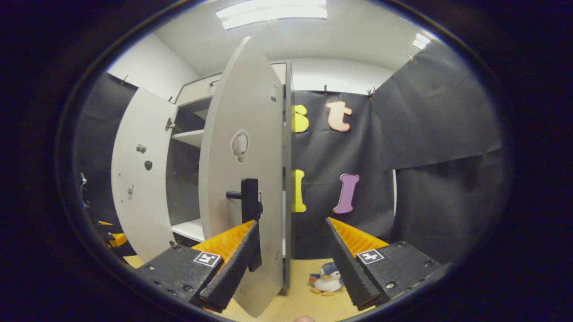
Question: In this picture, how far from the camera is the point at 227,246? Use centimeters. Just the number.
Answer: 8.8

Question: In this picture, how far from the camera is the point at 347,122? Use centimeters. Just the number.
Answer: 88.1

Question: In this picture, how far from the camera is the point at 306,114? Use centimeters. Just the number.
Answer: 93.1

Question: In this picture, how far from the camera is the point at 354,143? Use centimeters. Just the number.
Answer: 84.6

